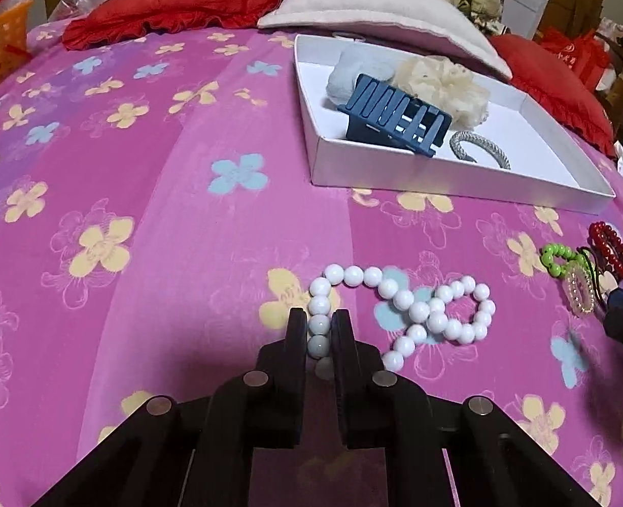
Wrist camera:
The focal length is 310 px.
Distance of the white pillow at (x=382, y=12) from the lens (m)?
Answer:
0.348 m
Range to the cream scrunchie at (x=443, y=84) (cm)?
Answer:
24.8 cm
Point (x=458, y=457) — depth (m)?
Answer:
0.059 m
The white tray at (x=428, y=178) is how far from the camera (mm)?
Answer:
179 mm
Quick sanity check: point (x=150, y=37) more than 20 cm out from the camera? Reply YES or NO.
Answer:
YES
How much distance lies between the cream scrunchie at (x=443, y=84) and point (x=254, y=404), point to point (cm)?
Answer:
30.1 cm
